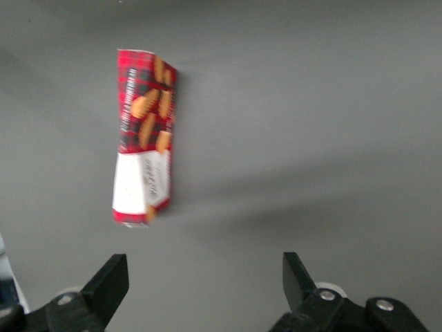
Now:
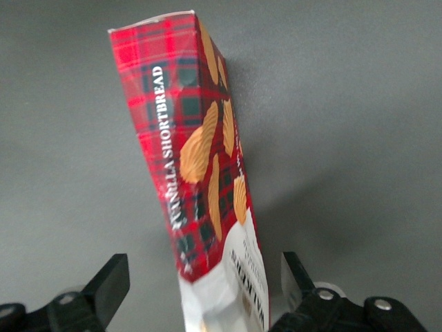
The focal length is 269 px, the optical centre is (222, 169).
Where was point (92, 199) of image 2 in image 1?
[84, 124]
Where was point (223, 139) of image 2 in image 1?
[158, 107]
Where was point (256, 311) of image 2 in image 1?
[151, 190]
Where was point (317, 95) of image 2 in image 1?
[218, 103]
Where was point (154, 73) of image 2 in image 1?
[130, 71]
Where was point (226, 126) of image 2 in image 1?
[162, 102]
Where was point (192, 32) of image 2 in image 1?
[150, 61]
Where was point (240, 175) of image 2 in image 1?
[166, 131]
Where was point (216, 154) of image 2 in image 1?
[151, 112]
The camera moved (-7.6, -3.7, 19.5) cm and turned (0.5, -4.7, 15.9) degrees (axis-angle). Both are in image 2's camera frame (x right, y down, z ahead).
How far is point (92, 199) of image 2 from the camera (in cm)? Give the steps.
Same point in image 1: (84, 124)
Lens distortion: small
Corrected for the turn = (84, 124) rotated by (-0.5, 4.7, -15.9) degrees = (104, 163)
Shift in y = 163 - 199 = -36 px
Pixels from centre = 163 - 169 = -6 px
Depth = (focal length * move down - pixels from centre * move ahead) / shift = (269 * (-3.7) - (-6) * 19.5) / (-36) = (-995.3 - (-117)) / (-36) = -878.3 / (-36) = 24.4 cm
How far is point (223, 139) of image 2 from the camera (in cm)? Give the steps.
Same point in image 1: (158, 107)
Lens distortion: small
Corrected for the turn = (158, 107) rotated by (-0.5, 4.7, -15.9) degrees = (167, 127)
Shift in x = 167 - 223 = -56 px
Pixels from centre = 167 - 222 = -55 px
Depth = (focal length * move right - pixels from centre * move ahead) / shift = (269 * (-7.6) - (-55) * 19.5) / (-56) = (-2044.4 - (-1072.5)) / (-56) = -971.9 / (-56) = 17.4 cm
